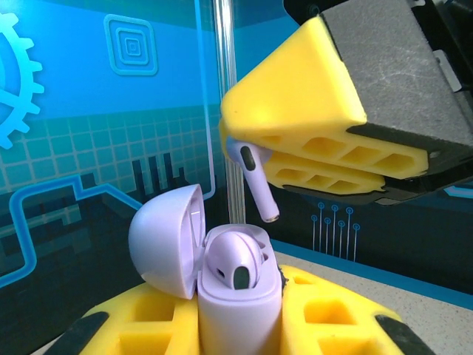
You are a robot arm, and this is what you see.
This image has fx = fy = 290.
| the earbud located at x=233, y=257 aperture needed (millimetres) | 15 |
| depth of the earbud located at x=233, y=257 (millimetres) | 74 |
